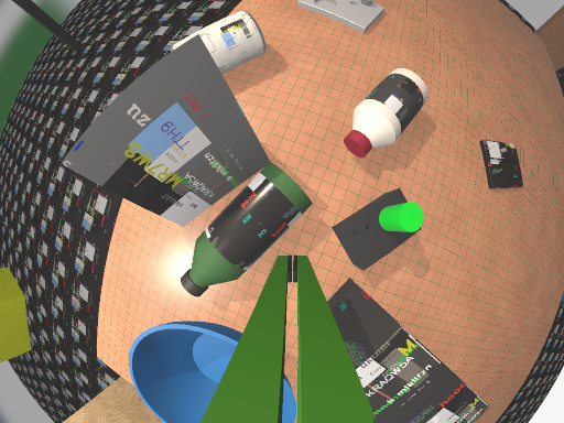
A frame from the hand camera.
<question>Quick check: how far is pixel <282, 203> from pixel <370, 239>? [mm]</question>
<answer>94 millimetres</answer>
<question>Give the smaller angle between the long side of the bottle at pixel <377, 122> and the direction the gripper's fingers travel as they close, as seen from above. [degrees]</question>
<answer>47°</answer>
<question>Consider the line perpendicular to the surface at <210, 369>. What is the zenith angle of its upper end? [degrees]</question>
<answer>0°</answer>
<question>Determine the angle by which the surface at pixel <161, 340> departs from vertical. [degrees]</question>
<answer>25°</answer>
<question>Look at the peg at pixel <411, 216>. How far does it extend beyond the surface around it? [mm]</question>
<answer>44 millimetres</answer>
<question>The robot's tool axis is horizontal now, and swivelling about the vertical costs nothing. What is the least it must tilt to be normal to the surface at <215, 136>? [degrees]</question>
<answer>19°</answer>
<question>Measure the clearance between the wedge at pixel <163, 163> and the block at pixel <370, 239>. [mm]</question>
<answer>103 millimetres</answer>
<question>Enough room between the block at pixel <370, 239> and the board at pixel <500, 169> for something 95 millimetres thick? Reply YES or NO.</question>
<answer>YES</answer>
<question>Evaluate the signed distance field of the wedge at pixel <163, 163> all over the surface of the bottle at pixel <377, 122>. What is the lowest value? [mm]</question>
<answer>87 millimetres</answer>
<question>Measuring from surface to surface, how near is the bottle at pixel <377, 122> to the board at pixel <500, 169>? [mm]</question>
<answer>133 millimetres</answer>
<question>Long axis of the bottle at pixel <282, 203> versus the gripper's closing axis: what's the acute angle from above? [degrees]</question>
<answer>46°</answer>
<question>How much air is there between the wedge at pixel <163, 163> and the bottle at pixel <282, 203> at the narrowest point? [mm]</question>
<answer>17 millimetres</answer>
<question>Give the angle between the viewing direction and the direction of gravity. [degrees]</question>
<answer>5°</answer>
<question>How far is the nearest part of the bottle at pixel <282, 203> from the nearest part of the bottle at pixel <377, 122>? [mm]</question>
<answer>77 millimetres</answer>
